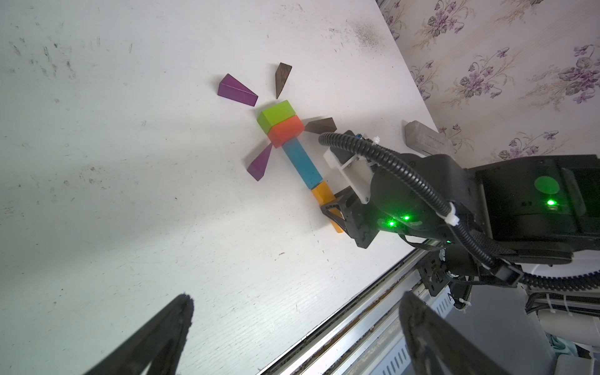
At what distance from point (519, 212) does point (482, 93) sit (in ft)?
2.03

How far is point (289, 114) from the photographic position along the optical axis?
379 millimetres

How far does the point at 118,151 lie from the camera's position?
274 millimetres

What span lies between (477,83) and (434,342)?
0.80 m

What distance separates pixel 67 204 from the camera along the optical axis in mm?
240

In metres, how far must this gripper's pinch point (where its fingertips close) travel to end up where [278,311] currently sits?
0.25

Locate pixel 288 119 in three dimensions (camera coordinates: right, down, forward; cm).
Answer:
(-1.4, -10.9, 37.5)

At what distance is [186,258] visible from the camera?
0.28 meters

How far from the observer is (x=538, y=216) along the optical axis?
175mm

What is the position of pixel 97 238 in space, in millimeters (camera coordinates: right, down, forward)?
(-230, 58, 243)

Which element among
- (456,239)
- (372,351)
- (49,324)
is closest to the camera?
(456,239)

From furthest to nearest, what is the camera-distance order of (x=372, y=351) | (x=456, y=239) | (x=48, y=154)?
1. (x=372, y=351)
2. (x=48, y=154)
3. (x=456, y=239)

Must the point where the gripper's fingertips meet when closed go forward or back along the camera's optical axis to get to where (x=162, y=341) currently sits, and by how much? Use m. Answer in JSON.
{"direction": "back", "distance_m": 0.019}

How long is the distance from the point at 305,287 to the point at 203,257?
16.1 cm

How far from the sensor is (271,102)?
0.41 m

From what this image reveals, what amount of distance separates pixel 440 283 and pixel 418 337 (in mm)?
480

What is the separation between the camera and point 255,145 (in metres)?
0.36

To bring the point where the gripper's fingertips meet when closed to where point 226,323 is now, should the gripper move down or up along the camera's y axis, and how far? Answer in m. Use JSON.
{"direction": "down", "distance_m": 0.120}

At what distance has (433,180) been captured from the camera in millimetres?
177

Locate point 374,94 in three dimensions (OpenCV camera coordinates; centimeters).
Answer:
(20.8, -22.5, 56.0)

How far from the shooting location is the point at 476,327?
18.90 inches

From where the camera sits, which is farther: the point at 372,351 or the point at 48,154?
the point at 372,351

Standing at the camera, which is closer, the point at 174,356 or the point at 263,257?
the point at 174,356

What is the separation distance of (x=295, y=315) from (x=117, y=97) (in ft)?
1.27

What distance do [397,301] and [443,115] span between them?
601mm

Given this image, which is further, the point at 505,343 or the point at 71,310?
the point at 505,343

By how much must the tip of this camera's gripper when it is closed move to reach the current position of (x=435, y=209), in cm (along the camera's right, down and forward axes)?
(11.0, -3.2, 7.1)
